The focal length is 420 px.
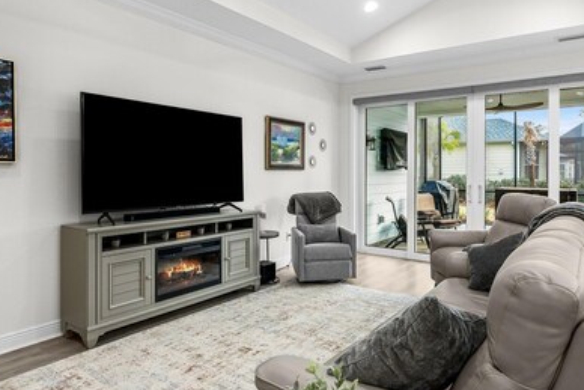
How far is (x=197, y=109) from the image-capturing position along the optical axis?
430 cm

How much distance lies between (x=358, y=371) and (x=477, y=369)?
0.35m

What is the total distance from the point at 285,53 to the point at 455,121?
2372 millimetres

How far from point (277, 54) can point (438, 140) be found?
2405 mm

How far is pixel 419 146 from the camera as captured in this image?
5669 millimetres

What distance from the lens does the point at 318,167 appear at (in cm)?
589

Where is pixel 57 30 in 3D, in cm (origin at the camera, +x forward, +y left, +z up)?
(331, 170, 122)

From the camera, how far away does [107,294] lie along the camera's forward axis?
3.18 m

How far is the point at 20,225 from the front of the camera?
316cm

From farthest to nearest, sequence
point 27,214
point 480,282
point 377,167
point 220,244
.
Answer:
point 377,167 > point 220,244 > point 27,214 > point 480,282

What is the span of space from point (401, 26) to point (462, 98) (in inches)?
48.2

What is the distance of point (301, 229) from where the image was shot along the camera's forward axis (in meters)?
4.68

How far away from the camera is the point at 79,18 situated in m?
3.42

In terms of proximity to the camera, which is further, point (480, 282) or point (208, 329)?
point (208, 329)

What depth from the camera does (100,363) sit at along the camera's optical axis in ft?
9.24

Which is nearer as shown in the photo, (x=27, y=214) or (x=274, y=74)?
(x=27, y=214)

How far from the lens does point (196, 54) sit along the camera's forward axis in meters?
4.25

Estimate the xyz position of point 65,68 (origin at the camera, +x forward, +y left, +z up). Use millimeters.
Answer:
(3355, 1675, 955)

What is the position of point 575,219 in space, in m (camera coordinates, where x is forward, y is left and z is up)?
(1.99, -1.47, -0.12)

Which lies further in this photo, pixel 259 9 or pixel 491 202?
pixel 491 202

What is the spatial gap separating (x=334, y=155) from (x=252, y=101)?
71.6 inches

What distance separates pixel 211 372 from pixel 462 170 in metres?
4.02

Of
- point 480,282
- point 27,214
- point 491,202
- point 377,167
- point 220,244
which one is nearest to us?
point 480,282
